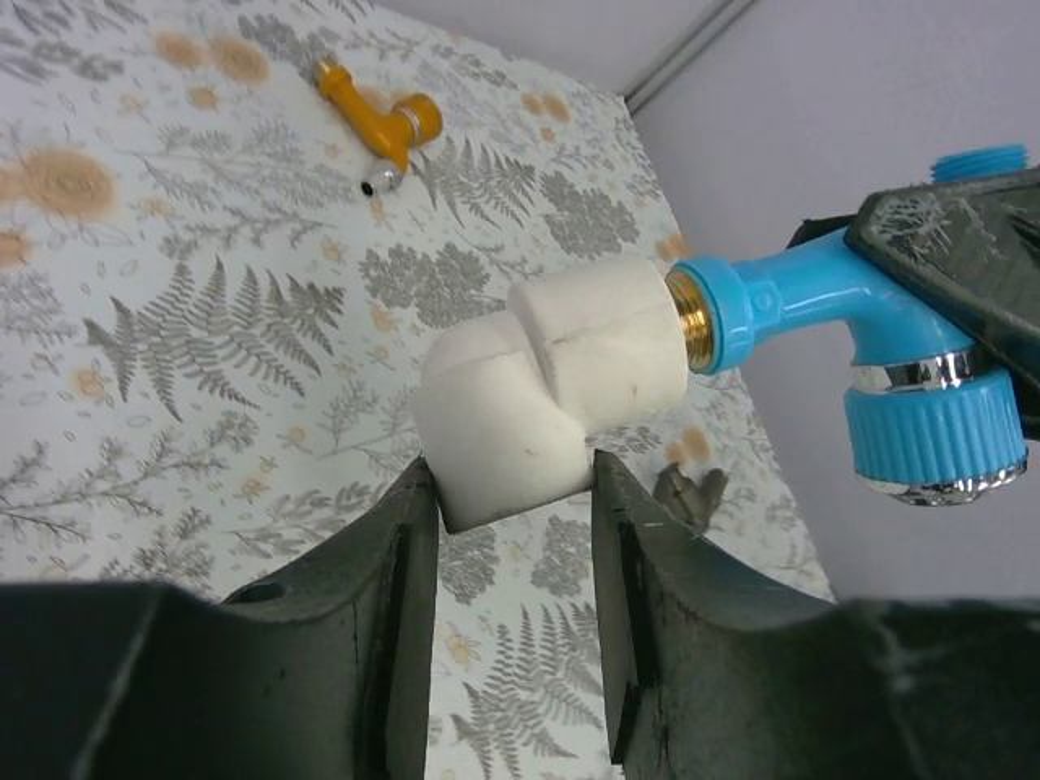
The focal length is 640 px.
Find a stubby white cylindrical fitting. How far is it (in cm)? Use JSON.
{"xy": [602, 324], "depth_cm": 12.6}
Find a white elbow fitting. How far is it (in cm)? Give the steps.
Pixel: (582, 356)
Edges: (418, 430), (684, 345)
Size in pixels = √((684 − 418)² + (430 − 345)²) = 279 px
Physical size ≈ 5.6 cm
Distance = focal length × physical size / size in pixels = 640 × 5.6 / 279 = 12.8 cm
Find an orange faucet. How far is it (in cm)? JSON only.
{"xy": [413, 122], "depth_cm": 50.9}
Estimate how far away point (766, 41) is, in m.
0.739
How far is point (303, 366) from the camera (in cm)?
40.2
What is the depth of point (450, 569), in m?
0.411
